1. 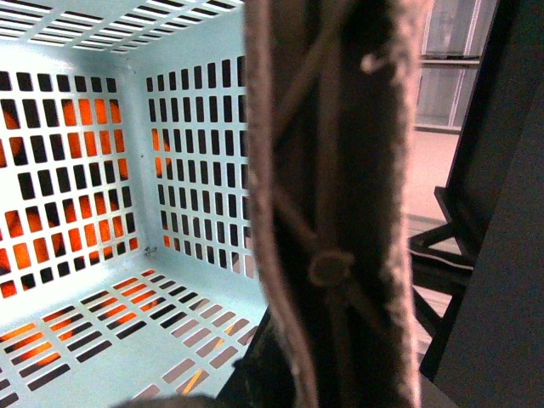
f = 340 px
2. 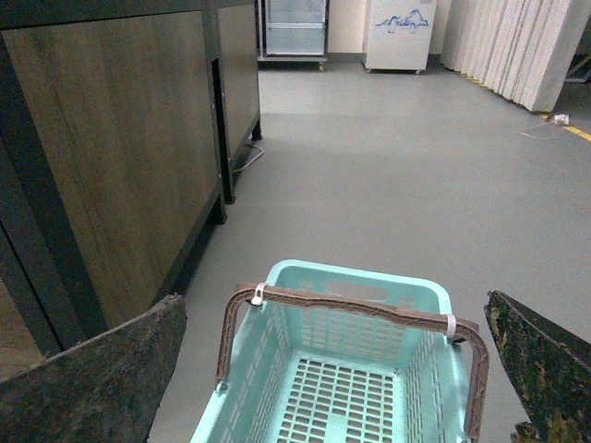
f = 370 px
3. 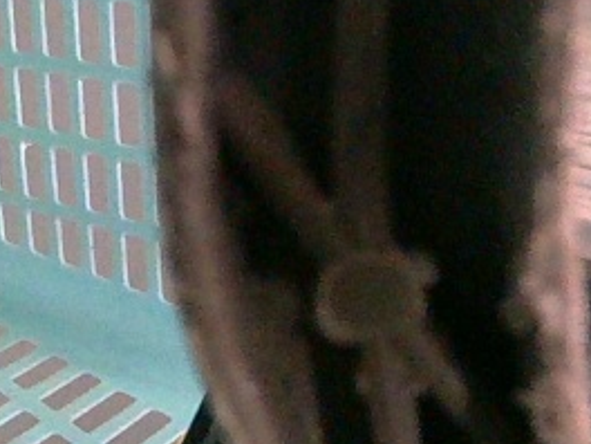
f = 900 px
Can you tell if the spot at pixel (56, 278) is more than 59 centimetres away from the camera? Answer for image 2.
No.

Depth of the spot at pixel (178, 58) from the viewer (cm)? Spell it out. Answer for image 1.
Twenty-seven centimetres.

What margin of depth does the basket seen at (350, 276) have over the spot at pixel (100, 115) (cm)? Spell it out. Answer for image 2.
Ten centimetres.

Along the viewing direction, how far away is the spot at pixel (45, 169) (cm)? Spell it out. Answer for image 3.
Thirty centimetres.

